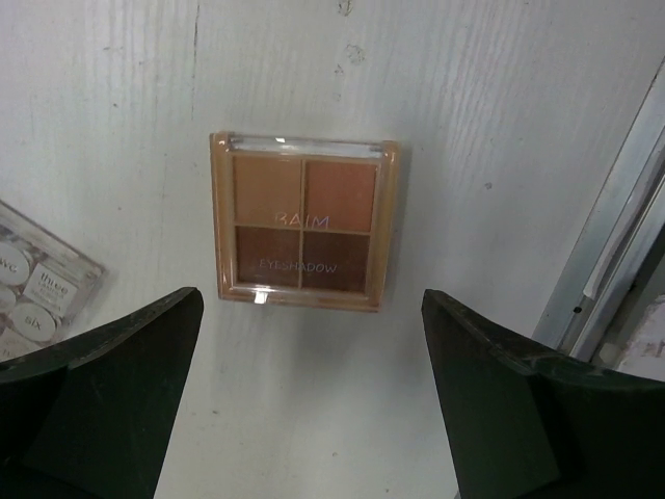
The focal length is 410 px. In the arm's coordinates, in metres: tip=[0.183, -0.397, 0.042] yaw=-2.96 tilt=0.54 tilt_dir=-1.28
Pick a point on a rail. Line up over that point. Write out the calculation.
Rail: at (613, 269)
Going straight down, the gripper lands at: (315, 278)
Gap right in the image ≈ 0.121 m
Gap up in the image ≈ 0.005 m
Image right, in the arm's axes = (cos(yaw), sin(yaw)) = (cos(-2.96), sin(-2.96)) = (-0.984, -0.181)
Image up, in the arm's axes = (-sin(yaw), cos(yaw)) = (0.181, -0.984)
Move = gap right * image right + gap up * image up = 0.121 * (-0.984, -0.181) + 0.005 * (0.181, -0.984) = (-0.118, -0.027) m
Goal = tip + move = (0.183, -0.397) + (-0.118, -0.027) = (0.065, -0.424) m
Distance to move = sqrt((-0.118)^2 + (-0.027)^2) = 0.121 m
Lined up to begin with (within 0.02 m)? 0.121 >= 0.02, so no
